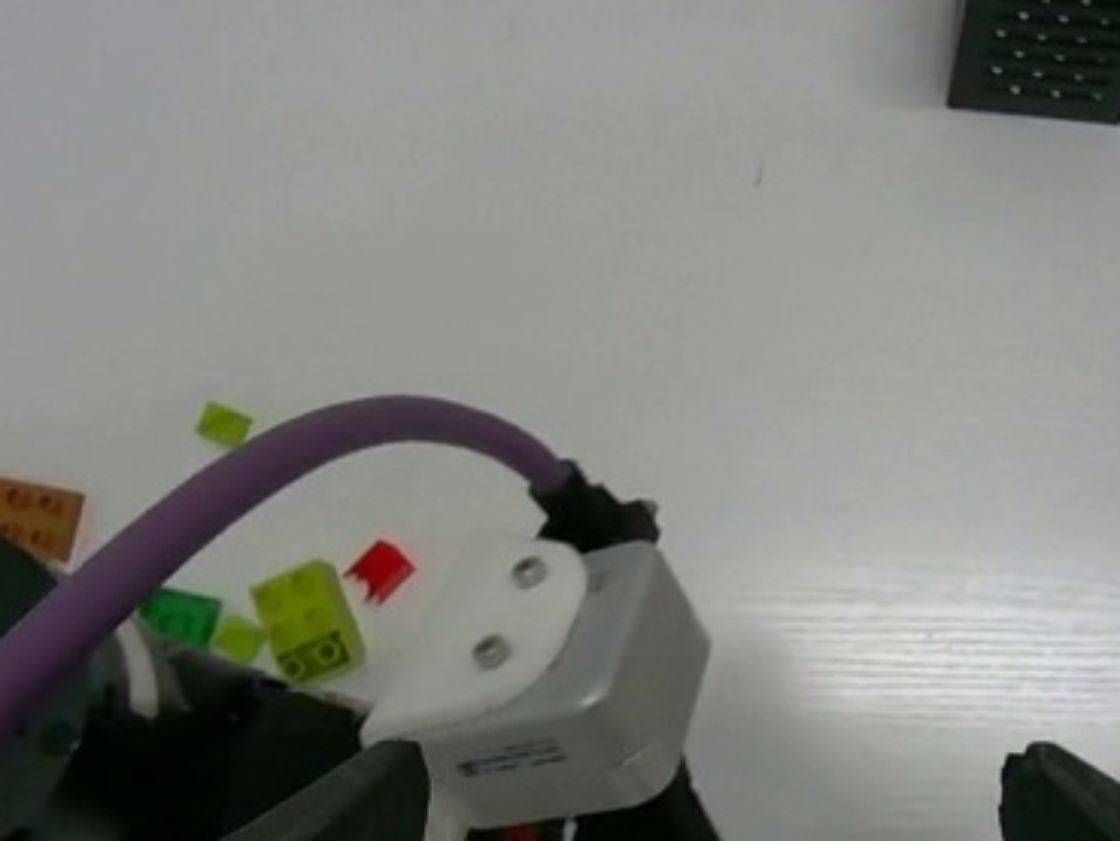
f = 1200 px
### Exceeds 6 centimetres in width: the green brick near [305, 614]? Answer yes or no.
no

